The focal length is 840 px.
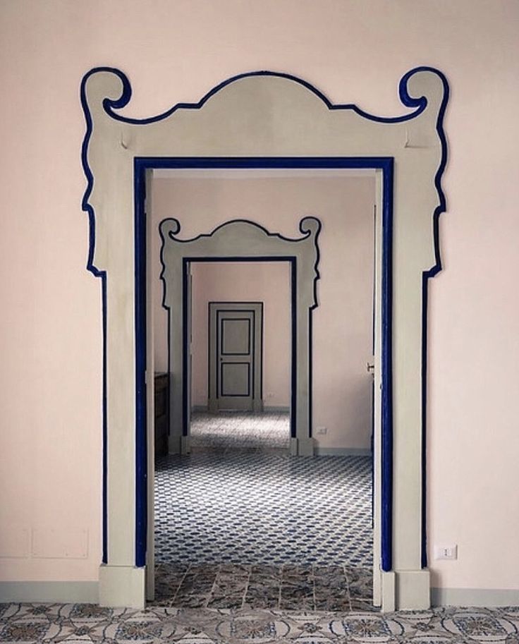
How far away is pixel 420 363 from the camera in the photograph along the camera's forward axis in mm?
4418

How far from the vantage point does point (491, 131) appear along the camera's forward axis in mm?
4383

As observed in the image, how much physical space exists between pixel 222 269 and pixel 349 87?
34.4 ft

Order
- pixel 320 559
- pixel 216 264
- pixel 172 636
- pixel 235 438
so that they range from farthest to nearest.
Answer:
pixel 216 264
pixel 235 438
pixel 320 559
pixel 172 636

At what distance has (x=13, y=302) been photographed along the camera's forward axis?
449cm

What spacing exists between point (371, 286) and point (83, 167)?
5.42 metres

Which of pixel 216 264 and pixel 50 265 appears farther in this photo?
pixel 216 264

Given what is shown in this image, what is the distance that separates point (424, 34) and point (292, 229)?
16.5 feet

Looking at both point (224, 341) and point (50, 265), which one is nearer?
point (50, 265)

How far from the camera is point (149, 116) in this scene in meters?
4.39

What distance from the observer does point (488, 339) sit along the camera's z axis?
4.44m

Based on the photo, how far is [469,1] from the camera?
4.38 metres

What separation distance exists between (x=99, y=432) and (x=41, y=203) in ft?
4.12

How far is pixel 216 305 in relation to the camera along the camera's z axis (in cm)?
1482

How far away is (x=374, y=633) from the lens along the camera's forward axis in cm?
412

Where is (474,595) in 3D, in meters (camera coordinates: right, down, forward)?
(1.14, 1.45, 4.43)

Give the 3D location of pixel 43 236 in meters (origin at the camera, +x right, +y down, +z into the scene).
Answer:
(-1.15, -0.45, 4.45)

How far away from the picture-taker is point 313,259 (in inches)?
368

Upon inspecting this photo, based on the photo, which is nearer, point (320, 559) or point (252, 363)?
point (320, 559)

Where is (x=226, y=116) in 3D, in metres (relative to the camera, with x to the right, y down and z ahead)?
(-0.17, -1.07, 4.36)

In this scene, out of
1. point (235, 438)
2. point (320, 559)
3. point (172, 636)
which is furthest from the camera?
point (235, 438)

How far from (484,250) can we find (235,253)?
509 centimetres

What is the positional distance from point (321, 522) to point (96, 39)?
390 centimetres
